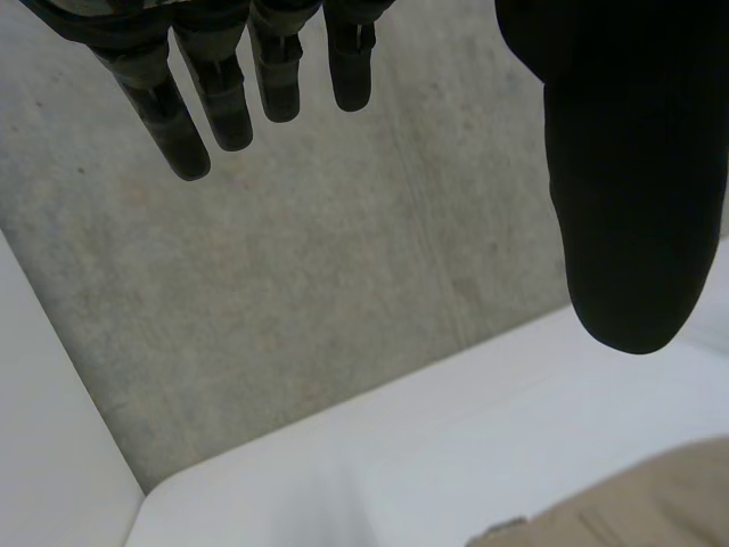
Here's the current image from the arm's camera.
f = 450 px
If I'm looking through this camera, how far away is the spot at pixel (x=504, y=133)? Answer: Close to 71.2 cm.
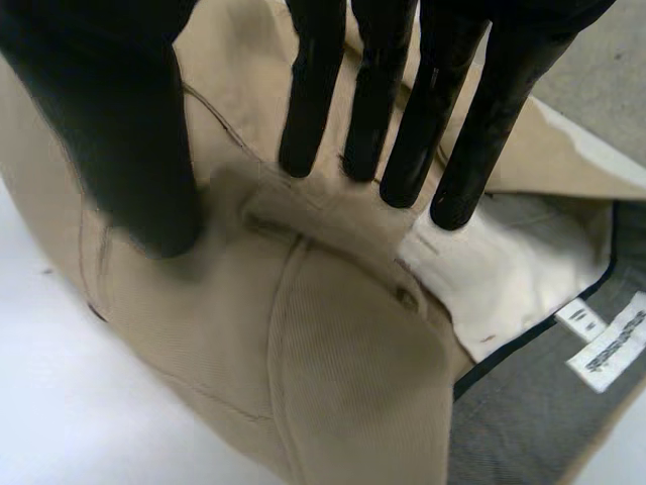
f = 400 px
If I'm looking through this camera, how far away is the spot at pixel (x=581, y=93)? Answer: Close to 60.1 cm.
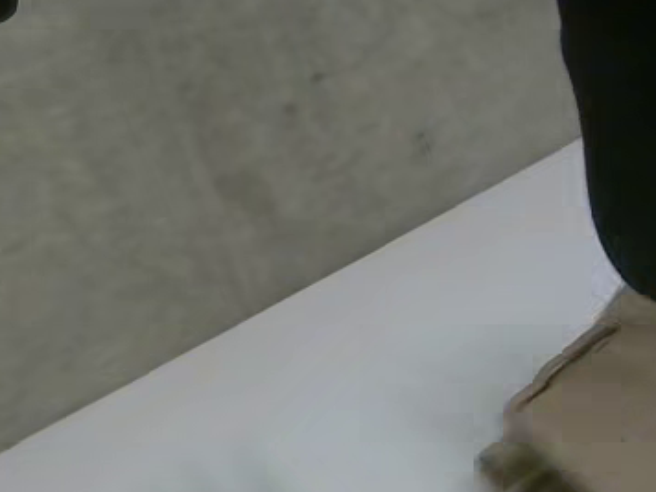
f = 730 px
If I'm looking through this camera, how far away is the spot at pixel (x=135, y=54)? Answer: Close to 56.2 cm.
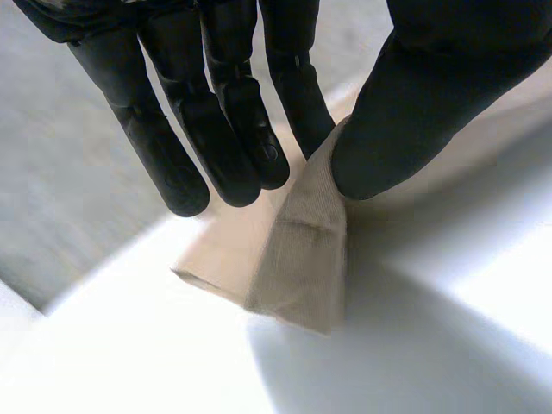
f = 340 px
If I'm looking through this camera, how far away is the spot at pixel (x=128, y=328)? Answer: Close to 39.9 cm.
